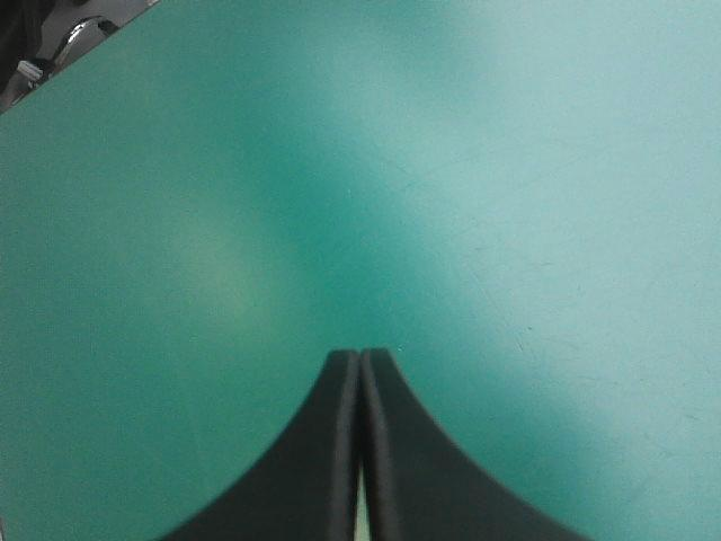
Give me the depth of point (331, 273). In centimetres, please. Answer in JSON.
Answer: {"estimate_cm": 42.9}
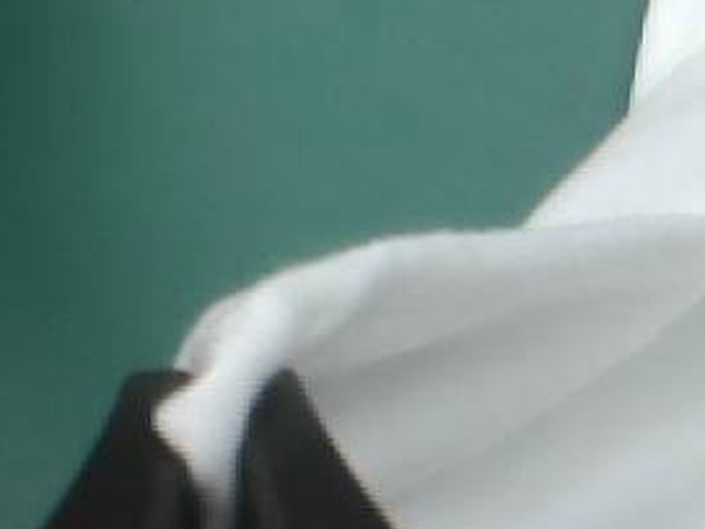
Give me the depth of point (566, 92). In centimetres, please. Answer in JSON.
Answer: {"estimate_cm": 50.0}
